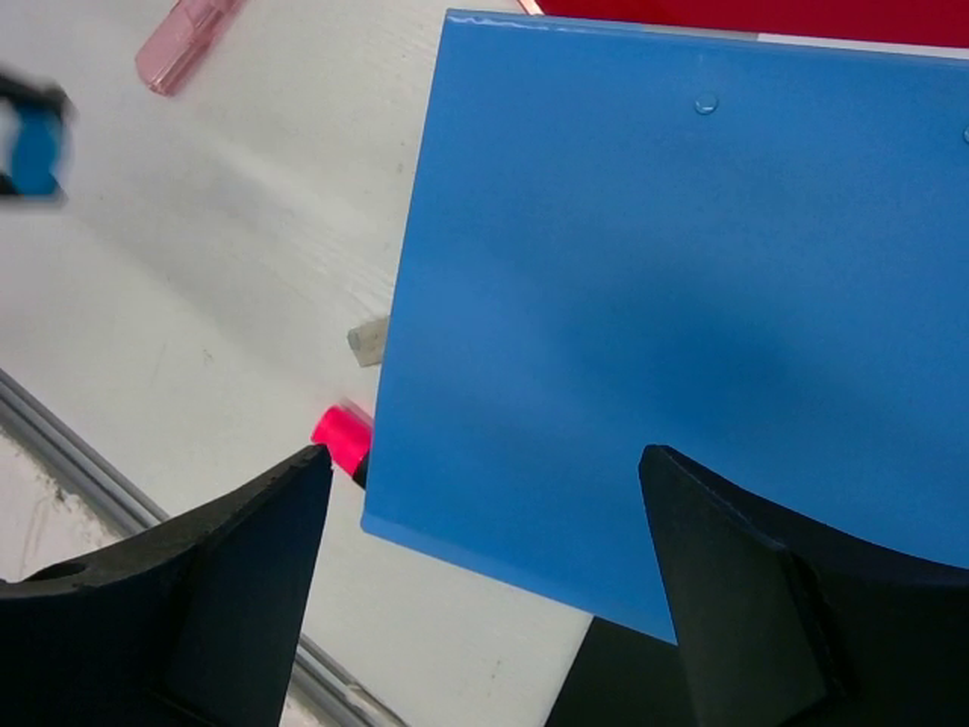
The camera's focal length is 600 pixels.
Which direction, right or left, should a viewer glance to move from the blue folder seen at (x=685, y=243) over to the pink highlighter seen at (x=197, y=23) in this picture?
Left

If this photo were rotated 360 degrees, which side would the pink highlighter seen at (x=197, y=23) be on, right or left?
Left

